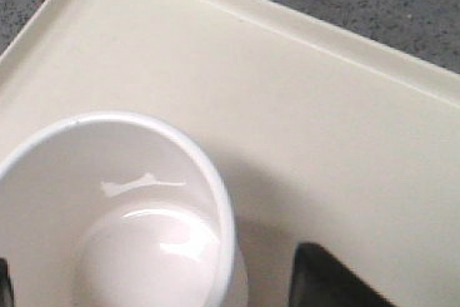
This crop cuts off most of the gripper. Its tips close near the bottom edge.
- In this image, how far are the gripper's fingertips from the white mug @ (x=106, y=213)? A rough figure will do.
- 152mm
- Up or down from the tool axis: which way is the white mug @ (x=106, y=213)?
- down
